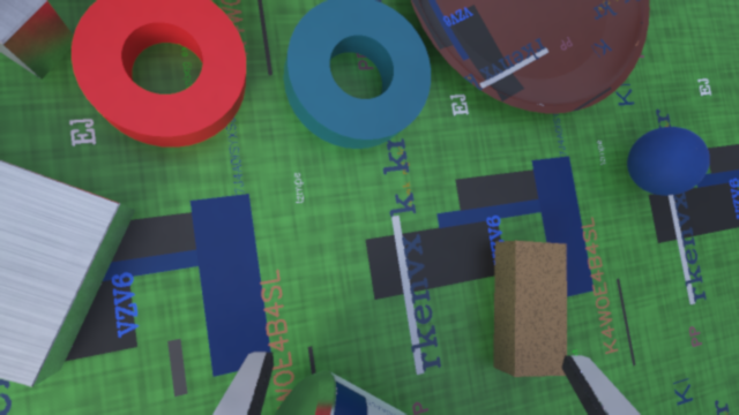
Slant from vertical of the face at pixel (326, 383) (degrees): 8
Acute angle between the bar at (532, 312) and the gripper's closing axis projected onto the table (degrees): 88
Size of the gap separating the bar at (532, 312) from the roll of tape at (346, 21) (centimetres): 8.0
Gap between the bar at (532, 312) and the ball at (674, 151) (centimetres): 6.6
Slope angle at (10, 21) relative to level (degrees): 1
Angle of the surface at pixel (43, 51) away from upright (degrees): 0
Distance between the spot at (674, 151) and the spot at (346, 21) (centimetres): 18.7
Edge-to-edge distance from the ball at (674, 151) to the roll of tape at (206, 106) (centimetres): 21.8
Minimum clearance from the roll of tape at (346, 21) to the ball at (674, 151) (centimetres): 13.0
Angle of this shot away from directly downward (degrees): 17
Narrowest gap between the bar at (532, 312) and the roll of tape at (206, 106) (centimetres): 15.1
